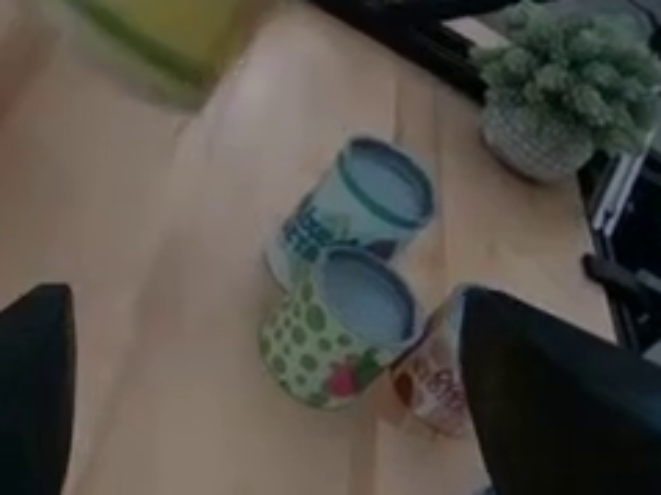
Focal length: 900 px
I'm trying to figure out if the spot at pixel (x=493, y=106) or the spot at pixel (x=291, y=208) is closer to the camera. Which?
The spot at pixel (x=291, y=208).
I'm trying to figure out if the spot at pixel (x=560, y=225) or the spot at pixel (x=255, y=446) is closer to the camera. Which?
The spot at pixel (x=255, y=446).
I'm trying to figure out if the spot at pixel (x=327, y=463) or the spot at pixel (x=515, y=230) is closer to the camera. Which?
The spot at pixel (x=327, y=463).
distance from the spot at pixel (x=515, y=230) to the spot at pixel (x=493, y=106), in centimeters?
11.0 cm.
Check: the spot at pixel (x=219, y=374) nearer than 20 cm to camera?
No.
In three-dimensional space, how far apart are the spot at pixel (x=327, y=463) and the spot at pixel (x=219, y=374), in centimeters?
6.8 cm.
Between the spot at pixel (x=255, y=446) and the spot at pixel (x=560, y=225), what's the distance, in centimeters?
41.7 cm.
